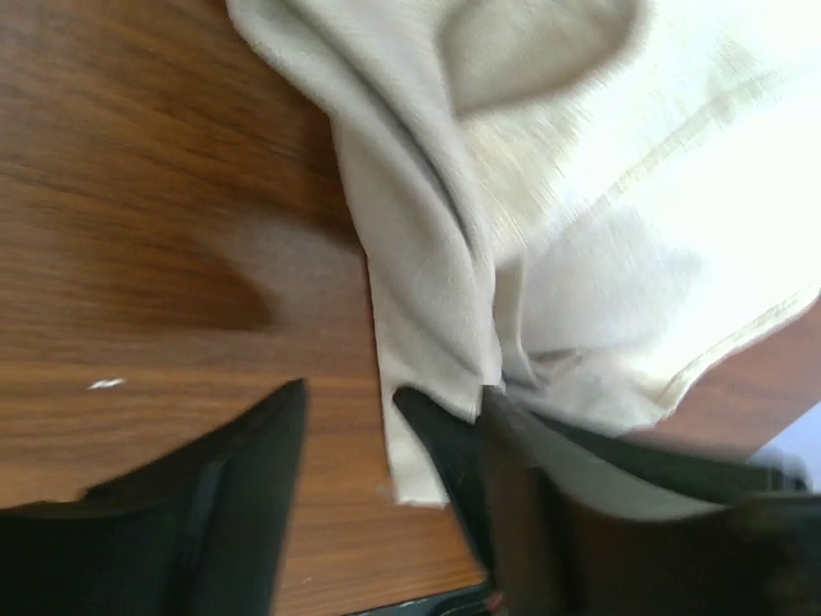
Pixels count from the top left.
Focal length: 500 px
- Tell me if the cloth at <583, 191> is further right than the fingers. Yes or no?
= Yes
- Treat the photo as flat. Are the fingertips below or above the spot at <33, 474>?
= Above
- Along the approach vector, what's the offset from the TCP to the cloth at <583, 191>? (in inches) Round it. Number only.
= 2
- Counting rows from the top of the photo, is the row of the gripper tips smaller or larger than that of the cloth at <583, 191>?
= Larger
